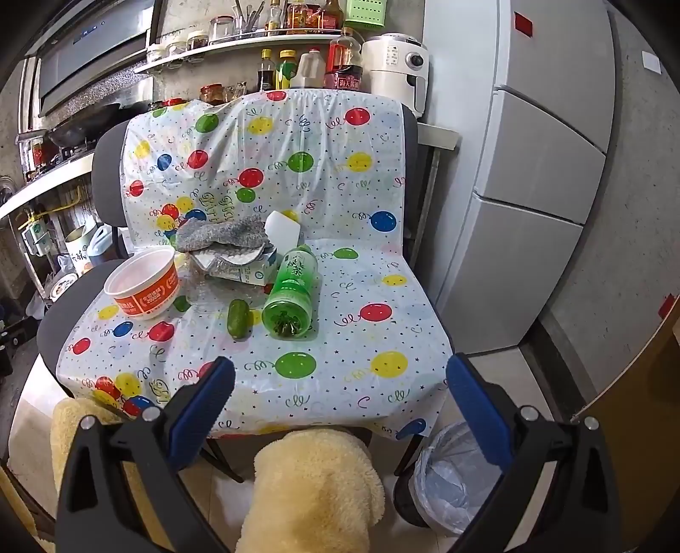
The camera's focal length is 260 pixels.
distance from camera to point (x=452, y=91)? 52.8 cm.
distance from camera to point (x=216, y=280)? 42.8 cm.
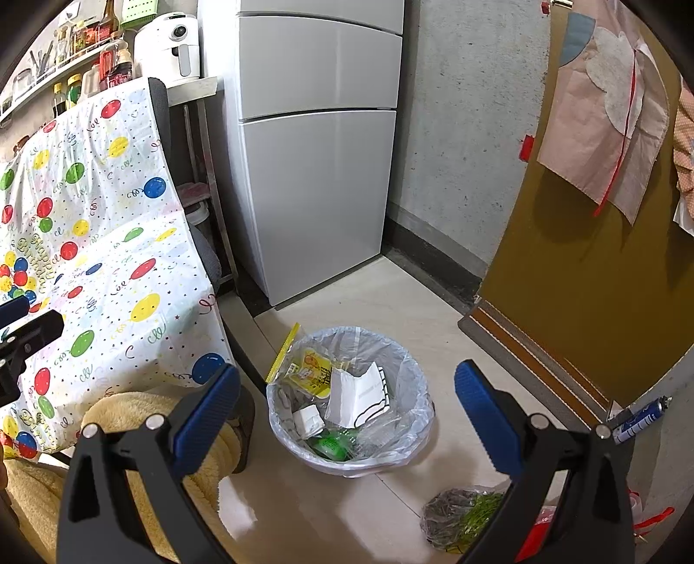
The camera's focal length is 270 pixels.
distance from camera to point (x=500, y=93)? 48.5 cm.
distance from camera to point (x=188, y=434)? 6.2 cm.
